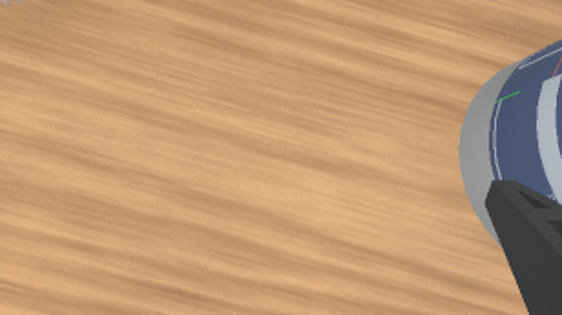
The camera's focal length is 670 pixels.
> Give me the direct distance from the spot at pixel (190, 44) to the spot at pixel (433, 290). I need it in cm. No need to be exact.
Estimated: 9 cm.
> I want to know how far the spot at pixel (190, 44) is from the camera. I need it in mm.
Around 176 mm.
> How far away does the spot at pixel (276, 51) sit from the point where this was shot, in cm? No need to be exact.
It's roughly 18 cm from the lens.
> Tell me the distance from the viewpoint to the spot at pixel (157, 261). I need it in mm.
Looks like 166 mm.
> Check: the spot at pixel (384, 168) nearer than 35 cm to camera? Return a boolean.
true
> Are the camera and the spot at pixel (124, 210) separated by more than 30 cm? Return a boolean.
false
